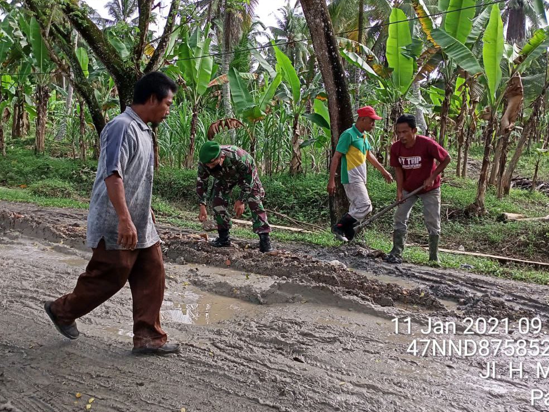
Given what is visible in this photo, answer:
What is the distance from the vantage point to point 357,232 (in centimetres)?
716

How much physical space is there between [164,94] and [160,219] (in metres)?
5.78

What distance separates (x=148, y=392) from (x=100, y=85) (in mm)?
12504

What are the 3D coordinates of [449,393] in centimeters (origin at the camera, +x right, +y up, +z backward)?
(97, -105, -277)

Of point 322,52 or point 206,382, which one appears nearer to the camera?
point 206,382

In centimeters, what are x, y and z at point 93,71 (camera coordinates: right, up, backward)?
(-448, 333, -1199)

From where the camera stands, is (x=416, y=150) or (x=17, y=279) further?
(x=416, y=150)

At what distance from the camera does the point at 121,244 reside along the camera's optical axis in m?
2.75

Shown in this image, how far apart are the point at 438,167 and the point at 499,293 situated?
1.60 m

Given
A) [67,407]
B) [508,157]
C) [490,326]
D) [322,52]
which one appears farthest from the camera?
[508,157]

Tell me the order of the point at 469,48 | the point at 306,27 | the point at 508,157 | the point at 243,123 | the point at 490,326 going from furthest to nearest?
the point at 306,27
the point at 508,157
the point at 243,123
the point at 469,48
the point at 490,326

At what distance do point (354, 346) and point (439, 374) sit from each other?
60 centimetres

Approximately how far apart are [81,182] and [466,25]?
9.21 m

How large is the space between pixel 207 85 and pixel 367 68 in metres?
3.80

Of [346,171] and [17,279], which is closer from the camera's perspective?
[17,279]

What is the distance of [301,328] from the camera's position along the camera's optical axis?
12.1ft

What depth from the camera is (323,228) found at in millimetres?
8697

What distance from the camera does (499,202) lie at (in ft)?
31.9

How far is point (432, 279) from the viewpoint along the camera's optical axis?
532cm

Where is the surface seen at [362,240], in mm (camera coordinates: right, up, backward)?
(1264, -506, -7159)

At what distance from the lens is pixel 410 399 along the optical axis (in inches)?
105

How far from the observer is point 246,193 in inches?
240

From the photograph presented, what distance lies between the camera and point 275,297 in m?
4.48
